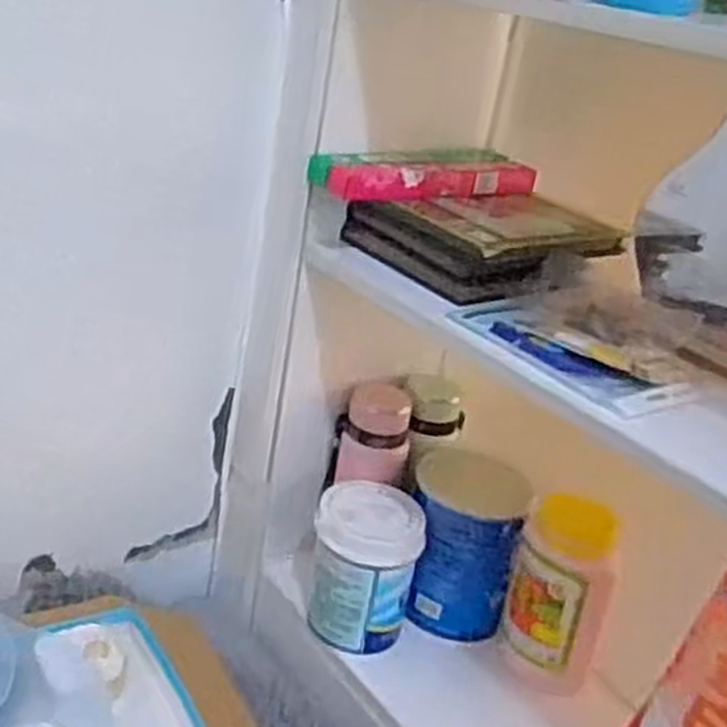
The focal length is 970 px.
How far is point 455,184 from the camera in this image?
1013mm

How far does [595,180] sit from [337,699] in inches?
23.96

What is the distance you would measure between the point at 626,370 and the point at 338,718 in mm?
450

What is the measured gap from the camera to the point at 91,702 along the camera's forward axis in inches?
34.19

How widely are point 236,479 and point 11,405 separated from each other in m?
0.30

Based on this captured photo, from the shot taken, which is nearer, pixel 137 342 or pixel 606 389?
pixel 606 389

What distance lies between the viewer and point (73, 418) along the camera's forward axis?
1.04 meters

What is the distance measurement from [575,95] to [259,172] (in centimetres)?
35.3

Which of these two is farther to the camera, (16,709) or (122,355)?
(122,355)

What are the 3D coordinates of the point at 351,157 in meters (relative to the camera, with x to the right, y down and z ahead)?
(-0.012, -0.209, 0.973)

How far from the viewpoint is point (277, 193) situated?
1000 mm

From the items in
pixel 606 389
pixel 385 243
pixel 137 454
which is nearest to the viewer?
pixel 606 389

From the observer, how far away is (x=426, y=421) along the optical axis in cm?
120.8

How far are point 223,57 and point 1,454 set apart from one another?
480 millimetres

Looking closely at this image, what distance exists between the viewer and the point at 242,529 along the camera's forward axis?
3.914 feet

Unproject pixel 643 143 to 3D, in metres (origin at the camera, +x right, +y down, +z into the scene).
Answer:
(0.289, -0.233, 1.042)

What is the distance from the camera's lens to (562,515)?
1.05m

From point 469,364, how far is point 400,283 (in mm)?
212

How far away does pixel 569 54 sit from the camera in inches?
41.26

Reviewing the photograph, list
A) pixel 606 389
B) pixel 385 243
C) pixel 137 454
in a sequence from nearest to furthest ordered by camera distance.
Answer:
pixel 606 389 < pixel 385 243 < pixel 137 454

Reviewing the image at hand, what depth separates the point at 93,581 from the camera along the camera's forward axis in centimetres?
111.1

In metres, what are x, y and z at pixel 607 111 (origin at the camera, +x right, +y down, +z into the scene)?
(0.257, -0.270, 1.052)
